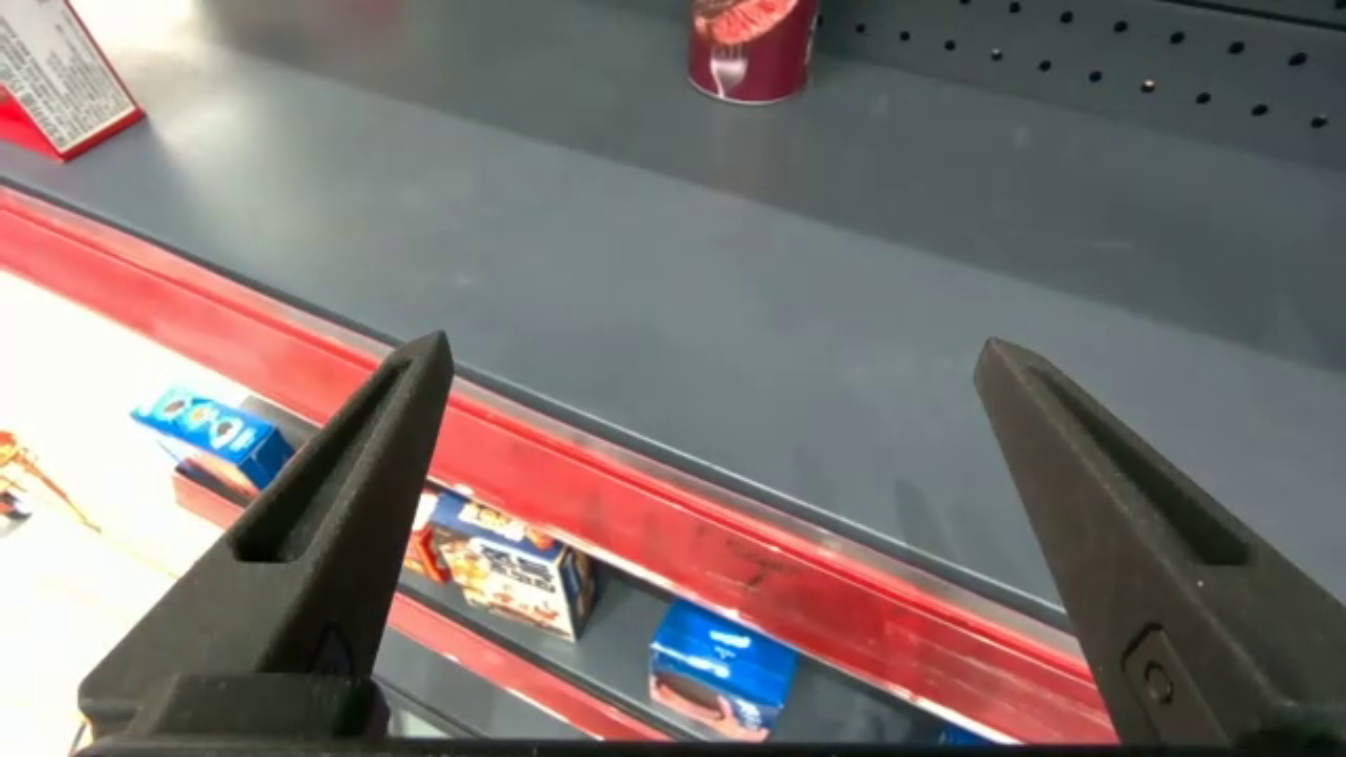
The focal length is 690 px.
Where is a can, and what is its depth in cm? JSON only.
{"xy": [749, 32], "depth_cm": 34.7}
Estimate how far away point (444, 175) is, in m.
0.334
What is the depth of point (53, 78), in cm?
31.9
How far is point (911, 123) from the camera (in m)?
0.383
